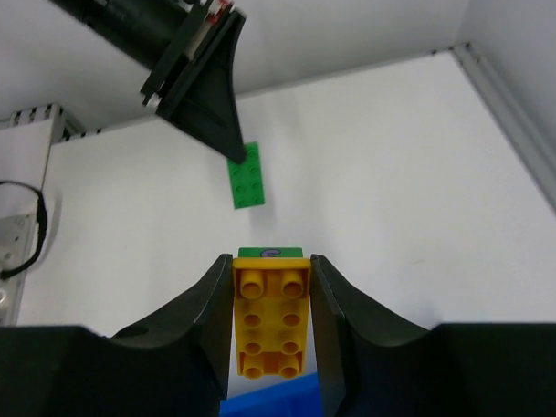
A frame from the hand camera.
Q: How far off is the surface at (176, 338) from whoever took this picture?
A: around 2.6 inches
Q: Give me the depth of the surface at (13, 32).
A: around 21.8 inches
Q: How far away does the surface at (338, 68) sit from the point where this was shot?
A: around 27.4 inches
Q: Give me the depth of the surface at (342, 44).
A: around 25.6 inches
Q: Report the point-to-point distance between the surface at (393, 306) and the surface at (342, 44).
A: around 18.8 inches
Q: camera to the surface at (474, 302) distance pls
A: around 15.6 inches
Q: So how far away from us is the surface at (364, 251) in this picture?
A: around 17.5 inches
